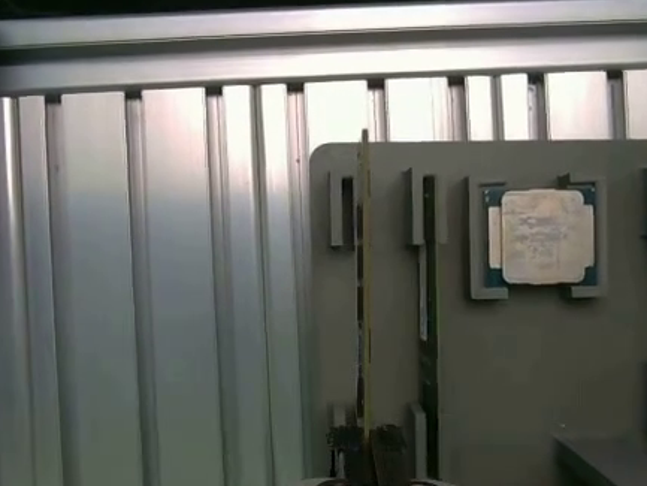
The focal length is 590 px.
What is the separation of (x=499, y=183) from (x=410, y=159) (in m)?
0.043

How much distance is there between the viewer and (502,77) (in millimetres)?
292

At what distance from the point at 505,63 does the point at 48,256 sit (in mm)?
245

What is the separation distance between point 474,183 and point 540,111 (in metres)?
0.058

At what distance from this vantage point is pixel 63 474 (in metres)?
0.286

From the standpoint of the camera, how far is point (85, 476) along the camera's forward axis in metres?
0.286

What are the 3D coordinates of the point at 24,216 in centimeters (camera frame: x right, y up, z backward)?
(-14.7, 1.3, -28.9)

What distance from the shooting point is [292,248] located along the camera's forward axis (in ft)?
0.949

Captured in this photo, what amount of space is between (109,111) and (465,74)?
0.177 m

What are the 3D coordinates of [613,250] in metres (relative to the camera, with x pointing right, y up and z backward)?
(0.140, -0.004, -0.283)

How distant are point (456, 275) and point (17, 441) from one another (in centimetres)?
23.0

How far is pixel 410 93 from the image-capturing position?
0.953 ft

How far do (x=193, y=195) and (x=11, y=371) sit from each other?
0.125 m

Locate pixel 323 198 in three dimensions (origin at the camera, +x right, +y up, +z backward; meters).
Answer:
(0.000, 0.022, -0.284)

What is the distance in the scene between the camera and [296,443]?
0.287 m

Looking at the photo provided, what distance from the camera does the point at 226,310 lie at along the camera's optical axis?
0.289 m

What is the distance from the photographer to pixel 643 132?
0.290 m

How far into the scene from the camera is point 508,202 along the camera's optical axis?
0.269m
